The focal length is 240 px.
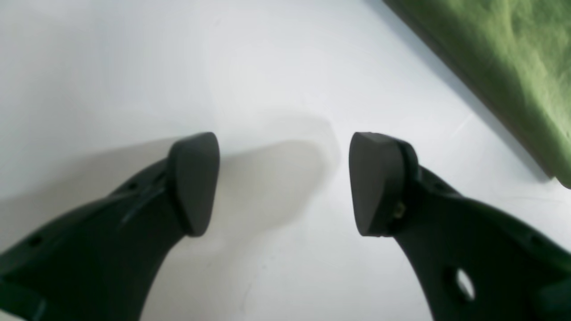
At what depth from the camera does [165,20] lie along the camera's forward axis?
11.0 centimetres

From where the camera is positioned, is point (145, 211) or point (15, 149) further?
point (15, 149)

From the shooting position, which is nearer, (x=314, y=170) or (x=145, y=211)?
(x=145, y=211)

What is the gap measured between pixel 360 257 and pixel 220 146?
0.100 meters

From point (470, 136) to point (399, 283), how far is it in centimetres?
9.7

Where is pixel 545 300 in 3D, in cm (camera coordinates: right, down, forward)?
(4.7, 2.6, 4.4)

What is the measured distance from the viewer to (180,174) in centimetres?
7.7

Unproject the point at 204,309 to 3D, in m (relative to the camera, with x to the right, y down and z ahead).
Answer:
(-0.046, 0.079, 0.130)

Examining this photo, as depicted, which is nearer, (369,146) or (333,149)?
(369,146)

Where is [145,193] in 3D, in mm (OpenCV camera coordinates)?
(-42, 9, 71)

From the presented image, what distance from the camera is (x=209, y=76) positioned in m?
0.116

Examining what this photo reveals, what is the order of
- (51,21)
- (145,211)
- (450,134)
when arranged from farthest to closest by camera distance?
(450,134), (51,21), (145,211)

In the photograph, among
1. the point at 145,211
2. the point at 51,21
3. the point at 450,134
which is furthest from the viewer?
the point at 450,134

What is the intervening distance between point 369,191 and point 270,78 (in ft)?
0.238

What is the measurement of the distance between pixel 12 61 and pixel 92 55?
3.4 cm

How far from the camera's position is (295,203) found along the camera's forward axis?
131 mm

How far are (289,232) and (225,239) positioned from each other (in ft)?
0.112

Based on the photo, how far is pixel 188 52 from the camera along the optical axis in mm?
113

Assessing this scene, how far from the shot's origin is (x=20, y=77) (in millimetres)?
106

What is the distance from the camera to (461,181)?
14.4cm

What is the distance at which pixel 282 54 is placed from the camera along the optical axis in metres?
0.118

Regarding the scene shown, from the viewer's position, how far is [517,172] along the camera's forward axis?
0.151 m

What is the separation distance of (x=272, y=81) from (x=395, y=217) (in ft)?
0.271
